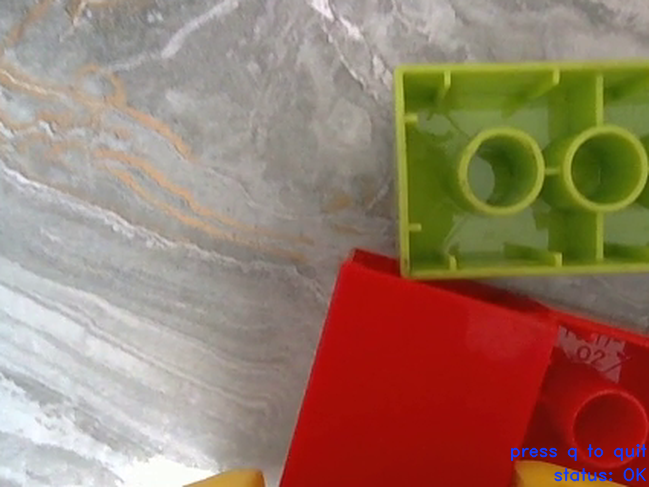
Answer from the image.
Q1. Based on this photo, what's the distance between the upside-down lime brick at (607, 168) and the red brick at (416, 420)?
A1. 5.4cm

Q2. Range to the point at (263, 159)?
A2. 11.3cm

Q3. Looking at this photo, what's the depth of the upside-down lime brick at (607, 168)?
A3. 9.9cm

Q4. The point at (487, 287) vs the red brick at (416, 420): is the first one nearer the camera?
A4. nope

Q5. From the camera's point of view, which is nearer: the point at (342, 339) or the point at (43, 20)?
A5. the point at (342, 339)

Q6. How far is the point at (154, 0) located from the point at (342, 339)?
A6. 7.3cm

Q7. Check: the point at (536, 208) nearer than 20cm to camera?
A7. yep

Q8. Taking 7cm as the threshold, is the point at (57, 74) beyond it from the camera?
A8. yep

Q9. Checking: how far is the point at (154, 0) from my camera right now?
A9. 11.2cm

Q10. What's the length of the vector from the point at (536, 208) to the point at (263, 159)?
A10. 5.1cm

